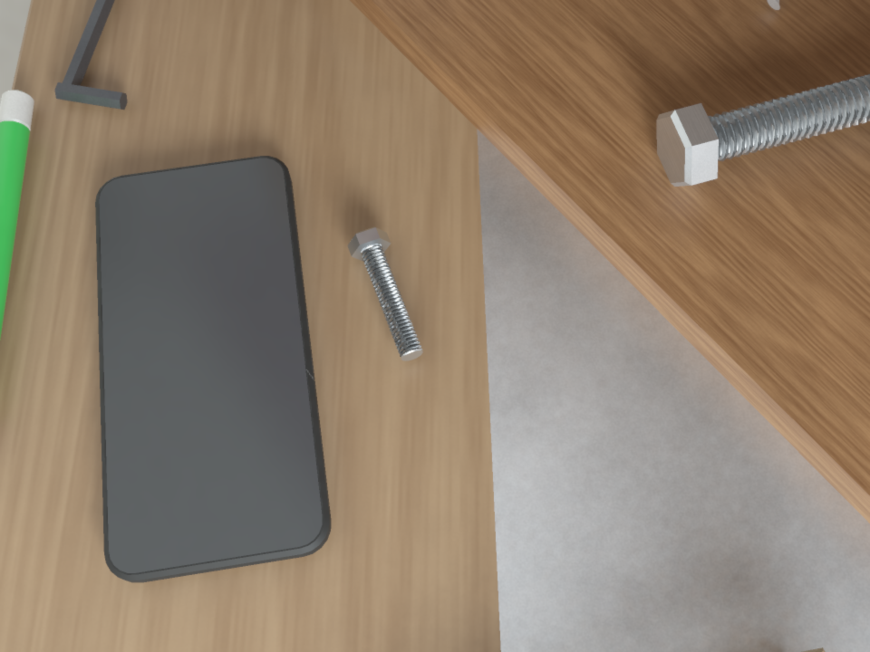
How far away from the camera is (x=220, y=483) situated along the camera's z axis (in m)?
0.297

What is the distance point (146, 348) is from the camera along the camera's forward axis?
0.314m

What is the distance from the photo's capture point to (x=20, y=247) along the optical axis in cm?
33.8

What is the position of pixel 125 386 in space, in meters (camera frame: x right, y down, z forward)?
(-0.100, 0.019, 0.309)

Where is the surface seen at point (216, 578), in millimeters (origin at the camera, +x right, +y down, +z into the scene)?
(-67, 77, 294)

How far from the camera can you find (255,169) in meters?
0.340

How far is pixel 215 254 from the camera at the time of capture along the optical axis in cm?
32.7

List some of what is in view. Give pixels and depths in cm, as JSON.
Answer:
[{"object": "phone", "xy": [206, 373], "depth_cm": 31.1}]

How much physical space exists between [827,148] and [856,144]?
0.010 m

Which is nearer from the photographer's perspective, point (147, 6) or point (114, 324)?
point (114, 324)

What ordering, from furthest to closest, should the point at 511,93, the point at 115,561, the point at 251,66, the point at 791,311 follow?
1. the point at 251,66
2. the point at 511,93
3. the point at 791,311
4. the point at 115,561

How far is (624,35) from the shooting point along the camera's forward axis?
1.156 ft

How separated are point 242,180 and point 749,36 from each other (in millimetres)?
192

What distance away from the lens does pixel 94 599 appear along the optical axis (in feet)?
0.958

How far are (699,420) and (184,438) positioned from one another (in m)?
0.165

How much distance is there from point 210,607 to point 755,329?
19.1cm

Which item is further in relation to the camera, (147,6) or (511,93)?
(147,6)

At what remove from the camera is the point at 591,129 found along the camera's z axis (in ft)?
1.106
